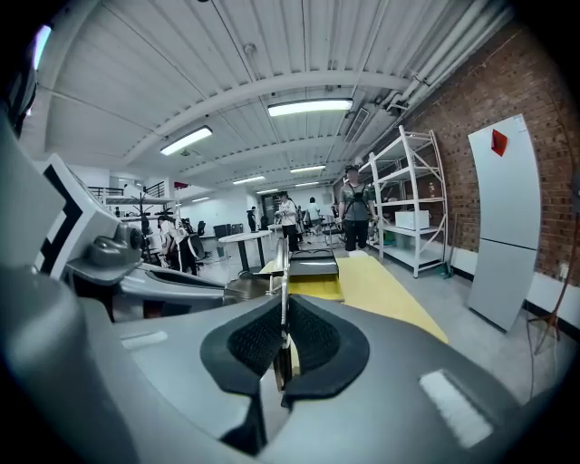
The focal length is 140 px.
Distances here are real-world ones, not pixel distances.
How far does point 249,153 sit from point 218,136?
3.464m

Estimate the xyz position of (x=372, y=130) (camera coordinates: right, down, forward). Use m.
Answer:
(5.625, -6.721, 7.390)

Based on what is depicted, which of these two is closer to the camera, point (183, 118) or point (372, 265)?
point (372, 265)

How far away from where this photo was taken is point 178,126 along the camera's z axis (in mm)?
5026

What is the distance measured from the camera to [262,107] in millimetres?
6150

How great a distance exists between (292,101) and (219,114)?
4.216m

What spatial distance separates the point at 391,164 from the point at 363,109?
4276 mm

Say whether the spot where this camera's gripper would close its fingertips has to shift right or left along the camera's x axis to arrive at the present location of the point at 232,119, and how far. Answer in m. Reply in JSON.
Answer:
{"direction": "left", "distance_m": 3.491}

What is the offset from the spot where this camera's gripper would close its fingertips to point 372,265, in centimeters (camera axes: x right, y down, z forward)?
(132.7, 55.1, 189.8)

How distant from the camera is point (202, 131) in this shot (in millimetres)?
5551

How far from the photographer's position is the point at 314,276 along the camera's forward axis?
64.63 inches

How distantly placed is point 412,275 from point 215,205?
20726 millimetres

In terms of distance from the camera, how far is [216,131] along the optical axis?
7.326m

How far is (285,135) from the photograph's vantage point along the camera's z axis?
946.0cm

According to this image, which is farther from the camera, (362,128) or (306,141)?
(306,141)

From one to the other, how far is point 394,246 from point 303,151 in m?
11.477

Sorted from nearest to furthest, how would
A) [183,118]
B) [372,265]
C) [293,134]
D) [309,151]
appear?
1. [372,265]
2. [183,118]
3. [293,134]
4. [309,151]

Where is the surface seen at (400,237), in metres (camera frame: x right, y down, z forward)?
(6.840, 0.619, 7.261)

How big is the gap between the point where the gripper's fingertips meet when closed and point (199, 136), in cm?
909.7

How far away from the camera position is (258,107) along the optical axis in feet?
20.006

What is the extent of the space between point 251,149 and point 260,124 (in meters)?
3.407

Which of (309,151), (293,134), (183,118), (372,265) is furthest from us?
(309,151)

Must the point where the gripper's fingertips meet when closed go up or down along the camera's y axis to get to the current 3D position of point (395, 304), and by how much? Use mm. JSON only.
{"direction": "down", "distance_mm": 678}

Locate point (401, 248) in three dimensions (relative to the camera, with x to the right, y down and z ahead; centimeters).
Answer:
(678.0, 127.9, 707.7)

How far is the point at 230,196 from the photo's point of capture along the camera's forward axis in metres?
17.136

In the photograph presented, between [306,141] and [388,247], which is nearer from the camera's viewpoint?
[388,247]

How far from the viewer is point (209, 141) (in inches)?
323.96
